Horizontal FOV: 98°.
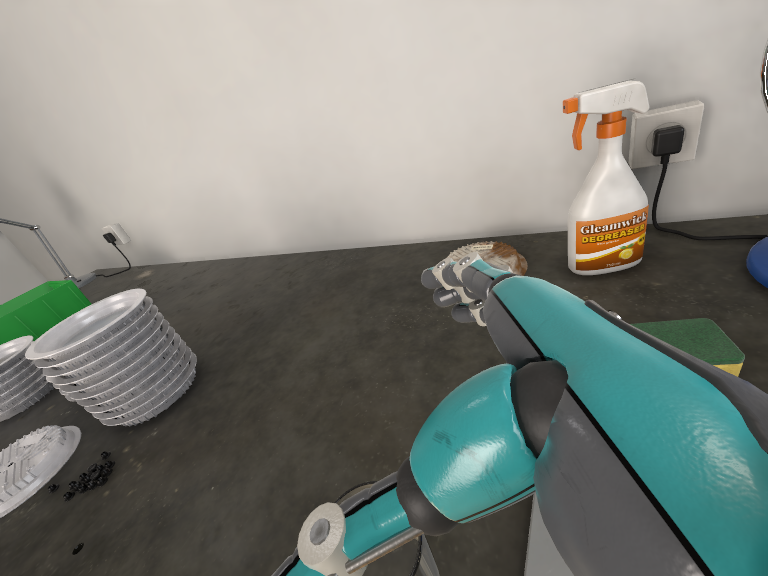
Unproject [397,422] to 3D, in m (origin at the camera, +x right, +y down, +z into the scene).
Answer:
(0.017, 0.169, 0.418)

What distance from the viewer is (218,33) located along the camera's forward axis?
2.477ft

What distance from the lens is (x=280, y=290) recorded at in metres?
0.84

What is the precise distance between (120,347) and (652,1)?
0.93 metres

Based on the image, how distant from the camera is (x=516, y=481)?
52 mm

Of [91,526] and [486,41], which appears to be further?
[486,41]

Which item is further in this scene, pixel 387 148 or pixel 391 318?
pixel 387 148

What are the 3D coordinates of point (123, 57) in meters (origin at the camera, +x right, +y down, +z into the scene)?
(-0.702, -0.621, 0.895)

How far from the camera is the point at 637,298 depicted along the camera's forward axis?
47.3 cm

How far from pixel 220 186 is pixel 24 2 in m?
0.68

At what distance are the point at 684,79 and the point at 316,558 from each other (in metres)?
0.75

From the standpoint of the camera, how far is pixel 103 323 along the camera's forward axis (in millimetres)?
560

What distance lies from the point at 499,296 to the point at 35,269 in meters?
3.00

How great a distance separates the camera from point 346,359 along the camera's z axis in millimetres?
546

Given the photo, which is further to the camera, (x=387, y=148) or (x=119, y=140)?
(x=119, y=140)

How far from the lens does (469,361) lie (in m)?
0.47

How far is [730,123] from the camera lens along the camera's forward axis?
0.52 metres

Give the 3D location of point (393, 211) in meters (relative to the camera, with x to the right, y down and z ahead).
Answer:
(0.024, -0.195, 0.849)

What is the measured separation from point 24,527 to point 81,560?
151mm

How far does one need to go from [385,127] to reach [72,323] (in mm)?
695

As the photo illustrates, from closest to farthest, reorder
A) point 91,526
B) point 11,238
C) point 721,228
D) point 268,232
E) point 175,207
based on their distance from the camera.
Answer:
point 91,526
point 721,228
point 268,232
point 175,207
point 11,238

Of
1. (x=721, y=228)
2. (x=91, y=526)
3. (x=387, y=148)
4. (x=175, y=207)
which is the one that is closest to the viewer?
(x=91, y=526)

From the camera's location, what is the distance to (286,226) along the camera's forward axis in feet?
3.37
